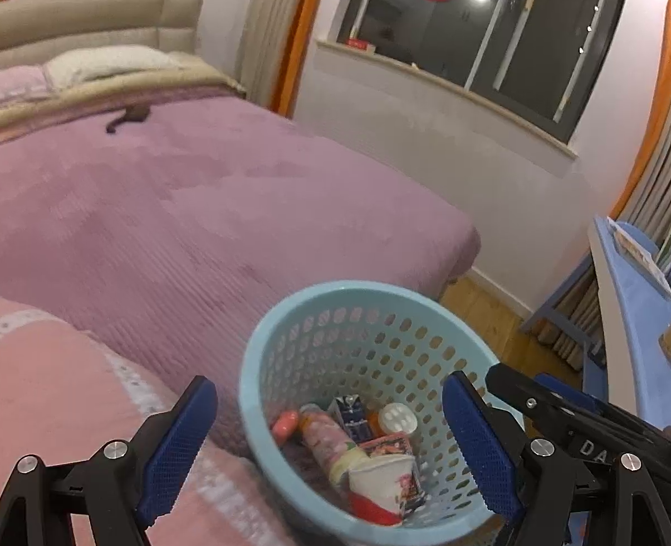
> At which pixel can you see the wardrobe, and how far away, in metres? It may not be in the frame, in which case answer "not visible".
not visible
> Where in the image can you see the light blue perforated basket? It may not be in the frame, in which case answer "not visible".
(275, 333)
